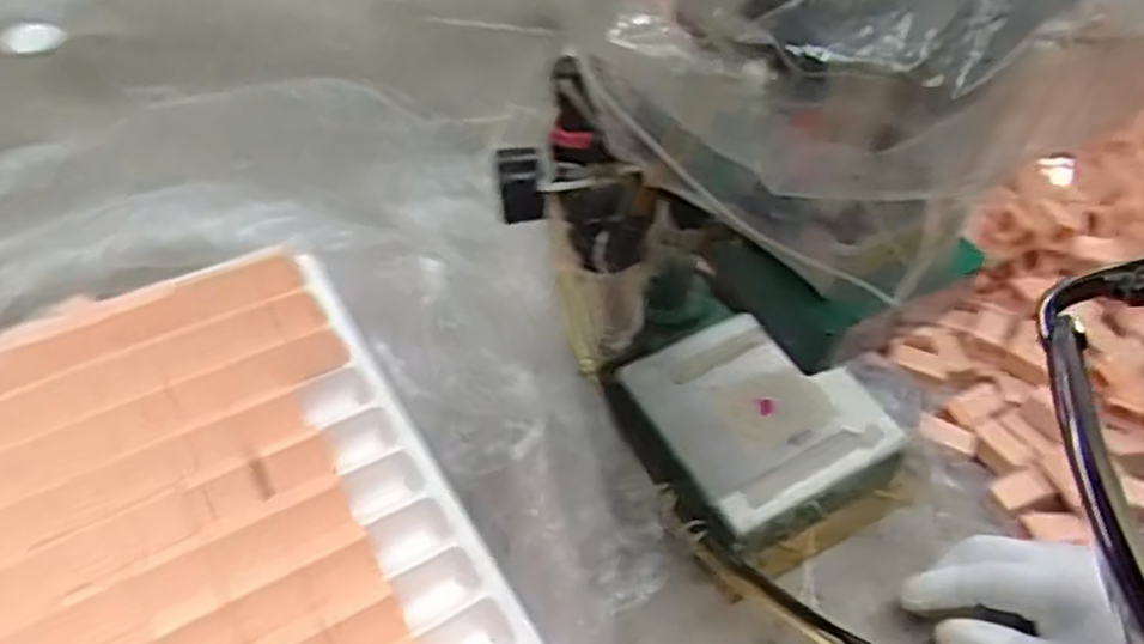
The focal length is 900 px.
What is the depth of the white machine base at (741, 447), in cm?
53.3
